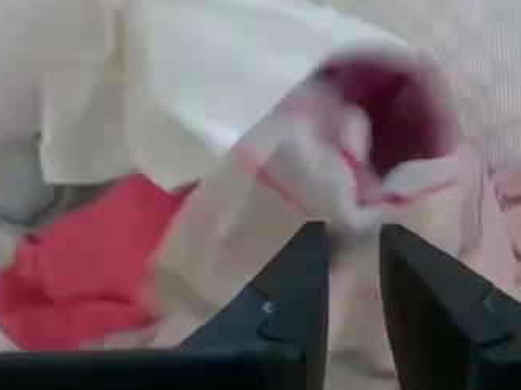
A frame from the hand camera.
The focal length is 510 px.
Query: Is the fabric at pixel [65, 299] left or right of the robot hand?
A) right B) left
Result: B
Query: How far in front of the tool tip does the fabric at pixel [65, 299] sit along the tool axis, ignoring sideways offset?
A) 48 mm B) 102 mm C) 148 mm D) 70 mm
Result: B
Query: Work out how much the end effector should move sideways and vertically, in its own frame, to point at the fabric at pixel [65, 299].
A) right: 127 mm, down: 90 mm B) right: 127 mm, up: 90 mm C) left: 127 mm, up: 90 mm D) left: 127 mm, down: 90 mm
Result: D
